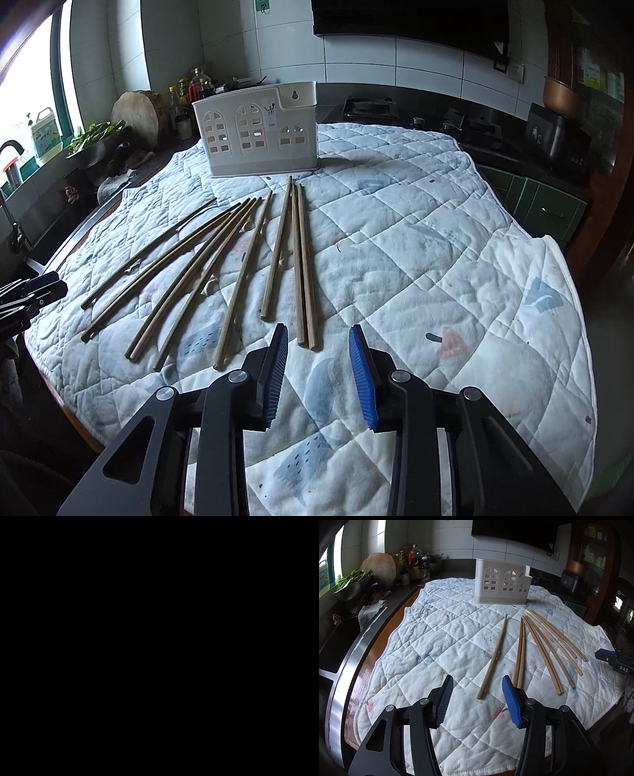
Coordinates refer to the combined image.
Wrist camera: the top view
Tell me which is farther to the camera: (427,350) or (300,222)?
(300,222)

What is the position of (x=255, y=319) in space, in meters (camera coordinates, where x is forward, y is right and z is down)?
(0.184, -0.047, 0.038)

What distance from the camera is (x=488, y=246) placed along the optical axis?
22.5 cm

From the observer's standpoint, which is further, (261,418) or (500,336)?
(500,336)

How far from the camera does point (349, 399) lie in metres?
0.14

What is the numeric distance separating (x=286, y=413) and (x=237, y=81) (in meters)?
1.16

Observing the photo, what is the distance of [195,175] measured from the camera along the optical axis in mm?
412

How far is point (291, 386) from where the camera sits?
14.5cm

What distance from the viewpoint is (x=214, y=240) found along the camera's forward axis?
0.815 ft

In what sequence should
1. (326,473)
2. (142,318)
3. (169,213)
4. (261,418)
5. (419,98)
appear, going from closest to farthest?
(261,418) → (326,473) → (142,318) → (169,213) → (419,98)

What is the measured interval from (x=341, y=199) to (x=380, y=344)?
19.7cm

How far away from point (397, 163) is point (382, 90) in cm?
82.8

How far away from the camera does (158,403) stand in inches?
2.28

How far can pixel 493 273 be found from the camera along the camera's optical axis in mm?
195

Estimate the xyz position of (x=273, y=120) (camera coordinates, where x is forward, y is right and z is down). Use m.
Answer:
(0.304, -0.060, -0.217)

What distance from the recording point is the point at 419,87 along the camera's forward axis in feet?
2.71

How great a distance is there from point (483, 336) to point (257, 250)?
0.22 m
